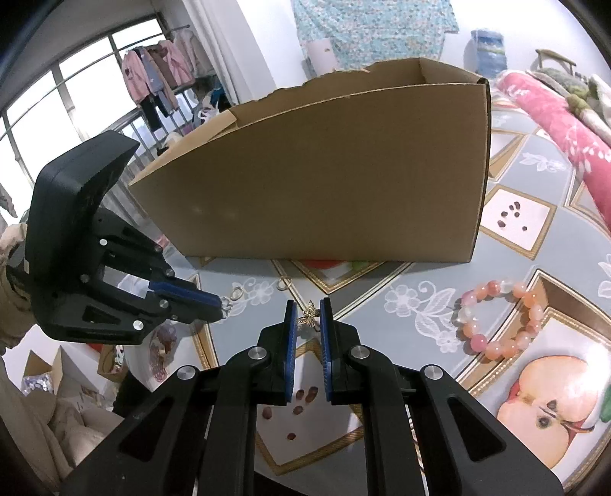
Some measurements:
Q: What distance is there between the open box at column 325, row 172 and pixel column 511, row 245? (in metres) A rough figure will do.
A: 0.14
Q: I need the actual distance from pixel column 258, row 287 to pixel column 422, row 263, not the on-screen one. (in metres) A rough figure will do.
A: 0.13
